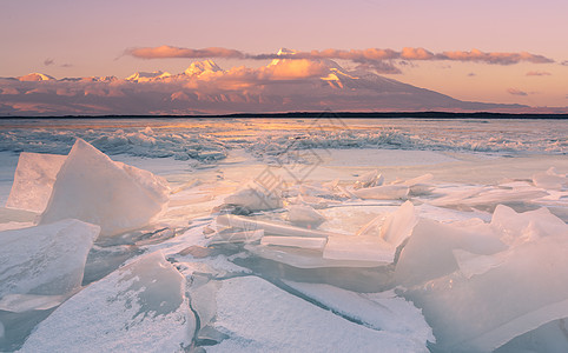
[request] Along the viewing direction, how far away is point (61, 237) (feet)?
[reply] about 6.5 feet
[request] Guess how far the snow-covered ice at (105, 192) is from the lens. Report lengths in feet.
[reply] about 8.6 feet
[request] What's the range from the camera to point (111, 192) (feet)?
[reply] about 8.6 feet
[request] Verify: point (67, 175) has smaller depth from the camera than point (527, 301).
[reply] nope
